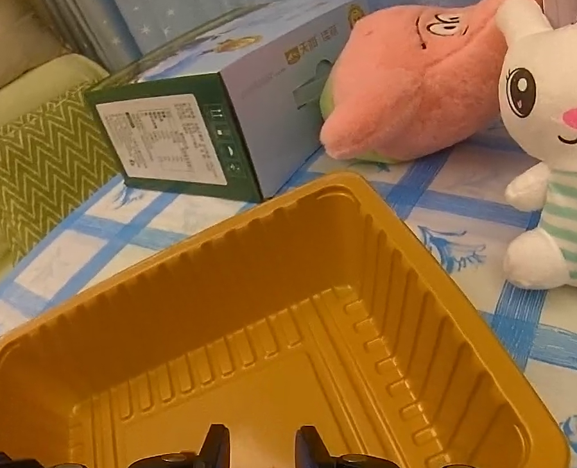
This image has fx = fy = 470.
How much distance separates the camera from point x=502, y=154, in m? about 0.400 meters
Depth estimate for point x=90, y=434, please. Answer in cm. about 27.7 centimeters
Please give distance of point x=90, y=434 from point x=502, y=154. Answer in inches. about 15.9 inches
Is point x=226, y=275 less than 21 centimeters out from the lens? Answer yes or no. no
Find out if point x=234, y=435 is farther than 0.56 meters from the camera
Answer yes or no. no
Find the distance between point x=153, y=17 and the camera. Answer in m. about 1.095 meters
